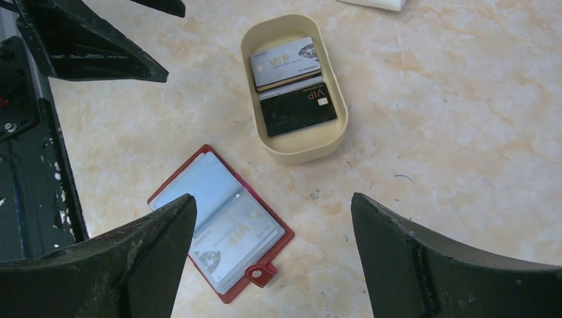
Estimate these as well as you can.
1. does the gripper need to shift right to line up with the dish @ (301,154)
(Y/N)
Y
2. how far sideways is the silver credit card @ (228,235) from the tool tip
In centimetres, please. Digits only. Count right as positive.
-5.4
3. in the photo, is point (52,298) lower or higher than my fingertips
lower
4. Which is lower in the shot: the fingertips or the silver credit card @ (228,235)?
the silver credit card @ (228,235)
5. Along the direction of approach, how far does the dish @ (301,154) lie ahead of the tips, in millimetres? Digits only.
123
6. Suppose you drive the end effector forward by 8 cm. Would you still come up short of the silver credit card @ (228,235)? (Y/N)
N
